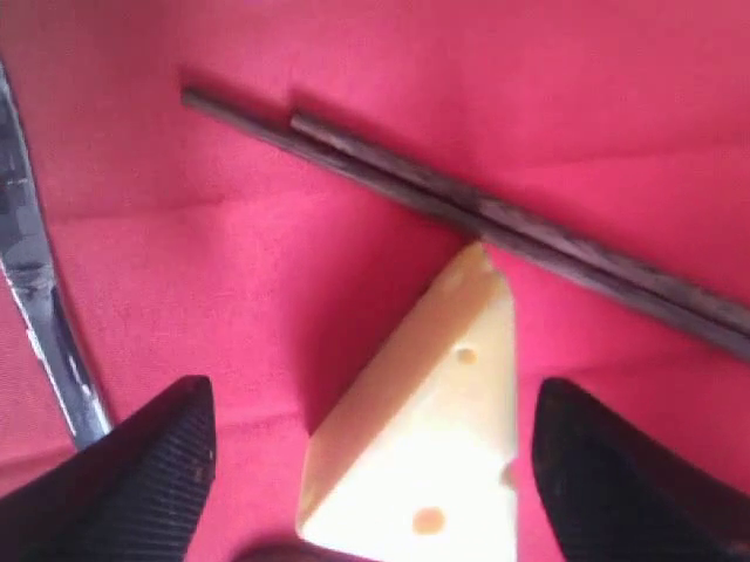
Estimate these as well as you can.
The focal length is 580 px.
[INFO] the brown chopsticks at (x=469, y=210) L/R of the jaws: right
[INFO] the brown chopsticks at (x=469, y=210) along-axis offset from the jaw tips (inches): 1.2
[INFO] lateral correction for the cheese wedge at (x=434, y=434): right
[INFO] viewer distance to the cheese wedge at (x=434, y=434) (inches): 4.6
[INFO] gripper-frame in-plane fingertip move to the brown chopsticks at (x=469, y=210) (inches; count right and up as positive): (0.9, 1.4)
